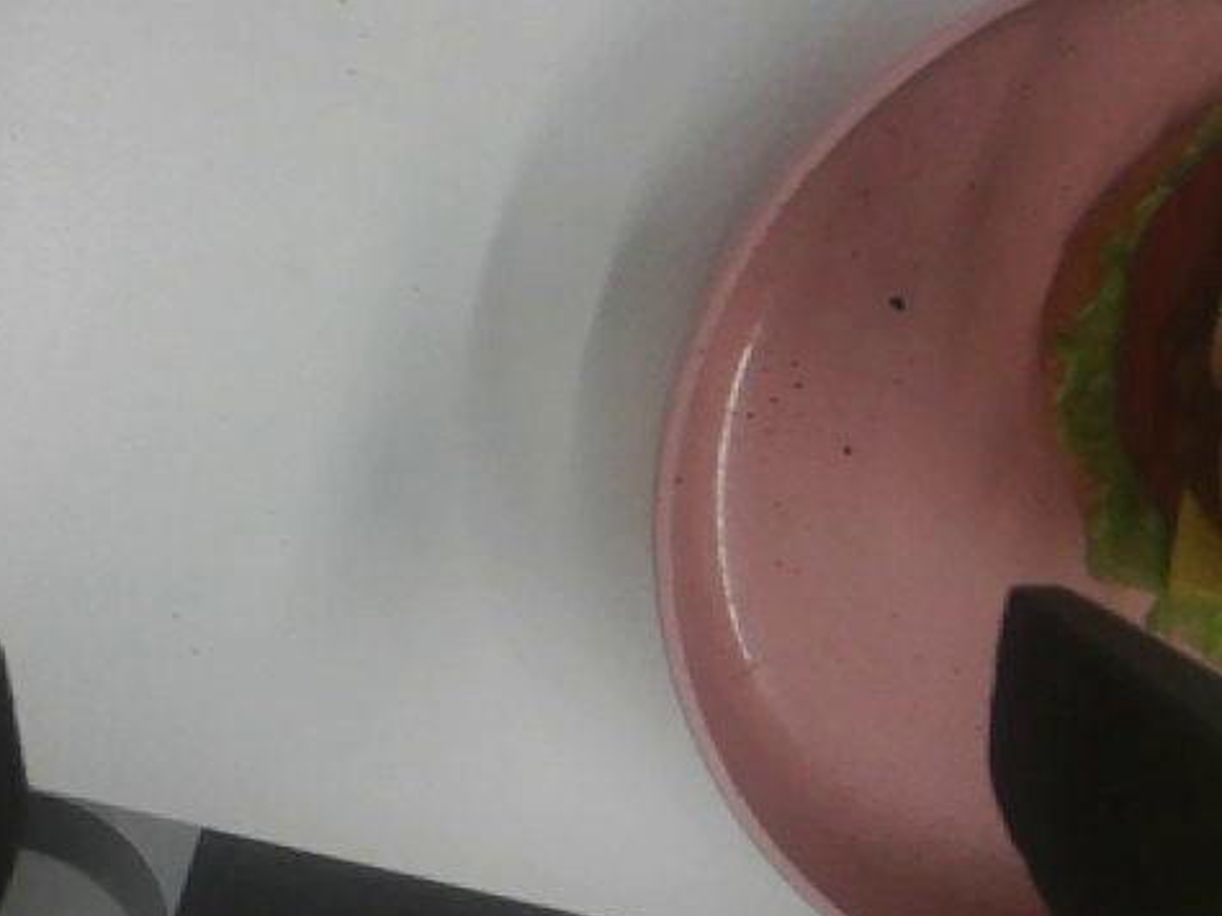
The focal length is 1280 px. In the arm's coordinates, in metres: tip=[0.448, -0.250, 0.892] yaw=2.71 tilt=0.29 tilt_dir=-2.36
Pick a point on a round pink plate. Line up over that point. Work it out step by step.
Round pink plate: pixel (870, 567)
Where the gripper would land: (396, 462)
Offset right in the image ≈ 0.093 m
Offset up in the image ≈ -0.021 m
Image right, in the arm's axes = (cos(yaw), sin(yaw)) = (cos(2.71), sin(2.71)) = (-0.908, 0.418)
Image up, in the arm's axes = (-sin(yaw), cos(yaw)) = (-0.418, -0.908)
Move = offset right * image right + offset up * image up = 0.093 * (-0.908, 0.418) + (-0.021) * (-0.418, -0.908) = (-0.076, 0.058) m
New position = tip + move = (0.448, -0.250) + (-0.076, 0.058) = (0.372, -0.192) m
Length of the move = sqrt((-0.076)^2 + 0.058^2) = 0.096 m
Already lined up (within 0.02 m)? 0.096 >= 0.02, so no
